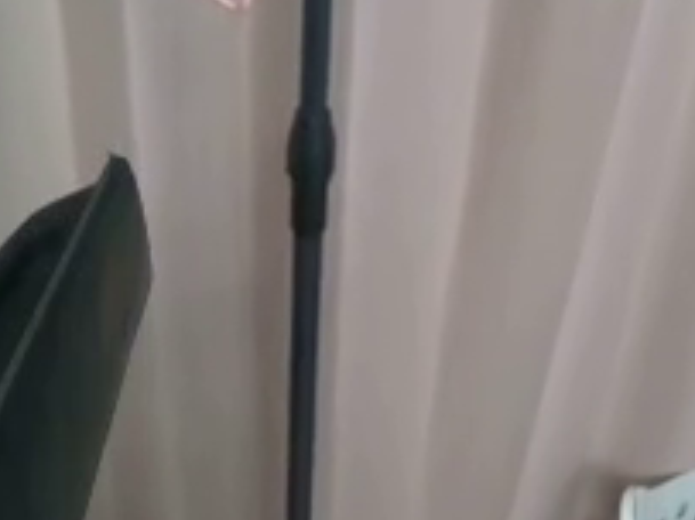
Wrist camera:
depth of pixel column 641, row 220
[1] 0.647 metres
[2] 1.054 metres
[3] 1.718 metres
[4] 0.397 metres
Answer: [2] 1.054 metres
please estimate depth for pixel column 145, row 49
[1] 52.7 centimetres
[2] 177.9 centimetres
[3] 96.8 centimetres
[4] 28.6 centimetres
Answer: [3] 96.8 centimetres
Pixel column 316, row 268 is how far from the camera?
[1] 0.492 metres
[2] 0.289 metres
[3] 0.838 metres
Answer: [3] 0.838 metres
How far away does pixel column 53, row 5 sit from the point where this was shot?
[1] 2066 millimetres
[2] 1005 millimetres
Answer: [2] 1005 millimetres
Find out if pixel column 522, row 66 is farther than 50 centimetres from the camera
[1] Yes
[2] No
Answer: [1] Yes
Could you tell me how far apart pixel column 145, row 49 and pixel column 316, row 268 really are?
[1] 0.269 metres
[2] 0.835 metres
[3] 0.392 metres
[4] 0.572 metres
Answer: [1] 0.269 metres
